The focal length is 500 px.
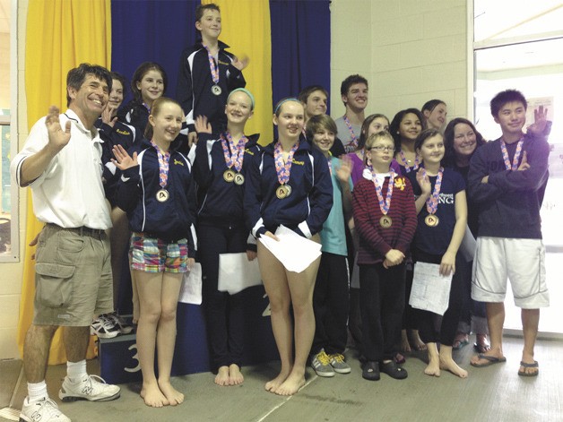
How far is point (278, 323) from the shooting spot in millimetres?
2748

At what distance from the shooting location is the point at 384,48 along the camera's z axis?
4.64 m

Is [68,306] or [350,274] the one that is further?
[350,274]

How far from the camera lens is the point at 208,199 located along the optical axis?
2.82 metres

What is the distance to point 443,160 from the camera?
11.7 feet

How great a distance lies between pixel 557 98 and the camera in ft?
13.6

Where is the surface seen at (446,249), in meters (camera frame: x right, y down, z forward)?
(1.00, 0.23, 3.01)

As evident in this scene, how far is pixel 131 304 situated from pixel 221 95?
5.04 feet

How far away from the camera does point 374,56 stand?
468 centimetres

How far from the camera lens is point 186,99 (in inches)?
128

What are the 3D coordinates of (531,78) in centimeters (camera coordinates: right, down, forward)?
(211, -112, 421)

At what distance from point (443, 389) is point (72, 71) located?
2.55 meters

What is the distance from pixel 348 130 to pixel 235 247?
145 centimetres

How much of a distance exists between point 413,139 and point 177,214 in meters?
1.82

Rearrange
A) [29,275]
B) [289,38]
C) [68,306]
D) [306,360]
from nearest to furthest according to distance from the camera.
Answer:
1. [68,306]
2. [306,360]
3. [29,275]
4. [289,38]

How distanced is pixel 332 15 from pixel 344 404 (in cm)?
332

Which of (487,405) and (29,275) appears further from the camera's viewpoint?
(29,275)

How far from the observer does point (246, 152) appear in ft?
9.49

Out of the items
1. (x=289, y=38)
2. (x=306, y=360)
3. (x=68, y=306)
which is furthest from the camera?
(x=289, y=38)

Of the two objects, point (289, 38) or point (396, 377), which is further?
point (289, 38)

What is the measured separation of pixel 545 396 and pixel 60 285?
2524mm

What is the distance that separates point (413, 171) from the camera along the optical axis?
315 cm

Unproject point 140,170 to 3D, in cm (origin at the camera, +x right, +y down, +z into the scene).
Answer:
(-71, -20, 251)
